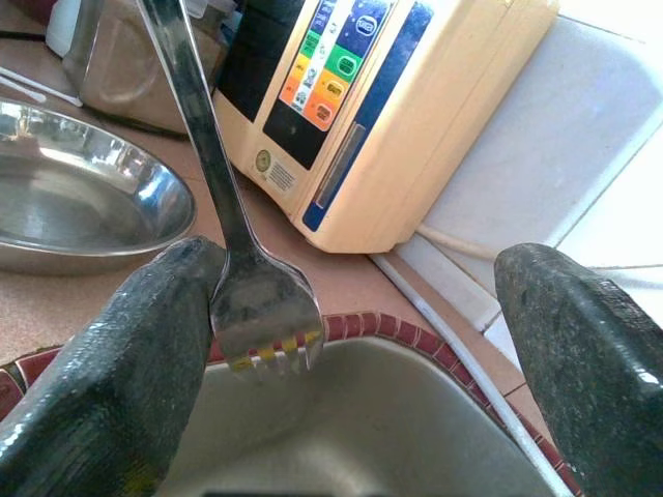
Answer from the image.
the shallow steel dish at (73,207) camera distance ... 248mm.
nearer item, the steel fork at (242,280) vs pixel (633,164) ... The steel fork at (242,280).
depth to pixel (550,367) ... 76mm.
